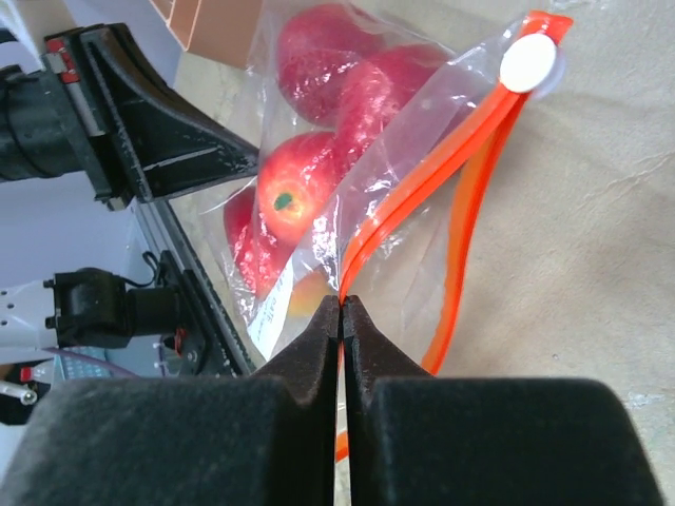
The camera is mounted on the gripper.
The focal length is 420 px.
The estimated depth of the point at [389, 263] from the camera is 26.5 centimetres.
Along the camera's viewing axis, the point at [611, 368] is 18.3 centimetres out.
Measured point to point, the point at [515, 382] and the point at [611, 368] are 18.6 centimetres apart.
The distance from the camera to the point at [594, 20] exceeds that to the point at [515, 382] by 15.6 centimetres.
